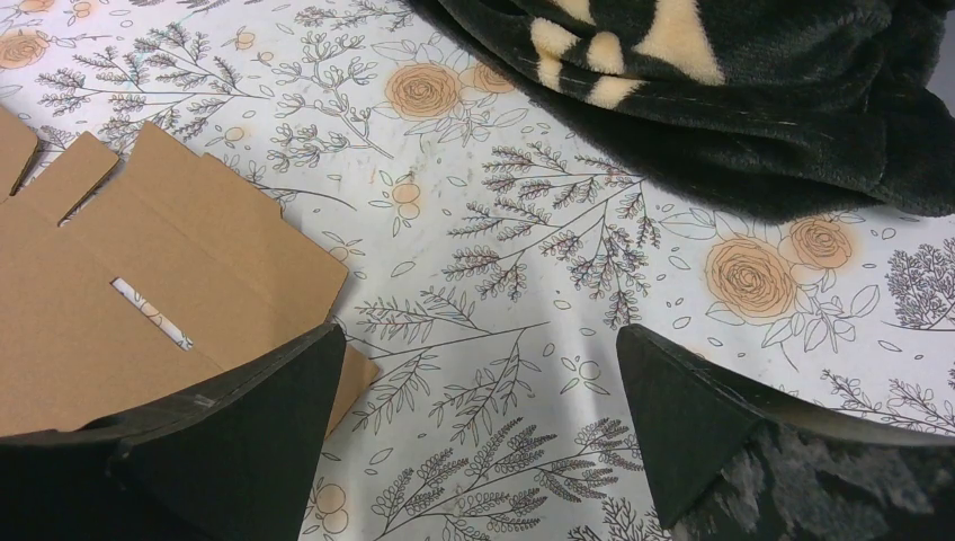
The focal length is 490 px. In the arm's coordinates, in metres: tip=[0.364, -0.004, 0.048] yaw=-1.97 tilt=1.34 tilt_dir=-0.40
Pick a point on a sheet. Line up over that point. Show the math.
Sheet: at (511, 245)
Going straight down, the gripper lands at: (478, 376)
Error right in the image ≈ 0.014 m
Error up in the image ≈ 0.058 m
Image right, in the arm's axes = (cos(yaw), sin(yaw)) = (cos(-1.97), sin(-1.97)) = (-0.389, -0.921)
Image up, in the arm's axes = (-sin(yaw), cos(yaw)) = (0.921, -0.389)
Move = error right * image right + error up * image up = 0.014 * (-0.389, -0.921) + 0.058 * (0.921, -0.389) = (0.048, -0.035) m
Goal = tip + move = (0.364, -0.004) + (0.048, -0.035) = (0.412, -0.039) m
Length of the move = sqrt(0.048^2 + (-0.035)^2) = 0.059 m
Lined up before the move (within 0.02 m)? 0.059 >= 0.02, so no
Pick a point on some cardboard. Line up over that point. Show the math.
Cardboard: at (180, 231)
Going straight down, the gripper lands at: (478, 376)
Error right in the image ≈ -0.133 m
Error up in the image ≈ 0.062 m
Image right, in the arm's axes = (cos(yaw), sin(yaw)) = (cos(-1.97), sin(-1.97)) = (-0.389, -0.921)
Image up, in the arm's axes = (-sin(yaw), cos(yaw)) = (0.921, -0.389)
Move = error right * image right + error up * image up = -0.133 * (-0.389, -0.921) + 0.062 * (0.921, -0.389) = (0.109, 0.098) m
Goal = tip + move = (0.364, -0.004) + (0.109, 0.098) = (0.473, 0.094) m
Length of the move = sqrt(0.109^2 + 0.098^2) = 0.147 m
Lined up before the move (within 0.02 m)? 0.147 >= 0.02, so no
